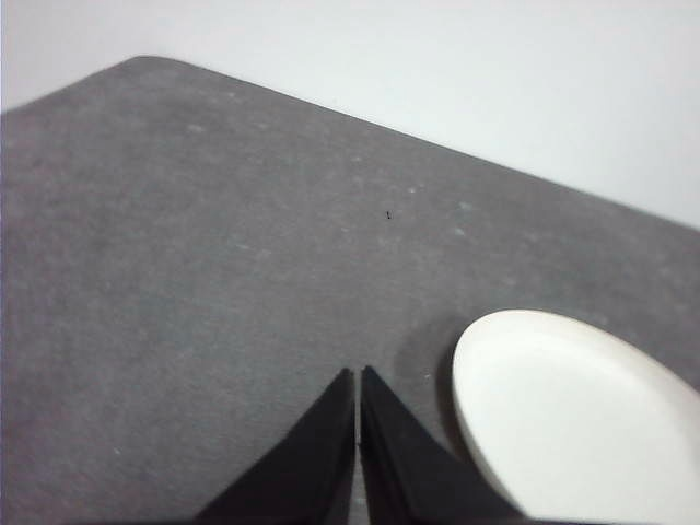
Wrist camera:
| the white plate at (574, 422) horizontal side vs hand | Right |
| Image vertical correction to aim the fingers at the white plate at (574, 422) | Down |
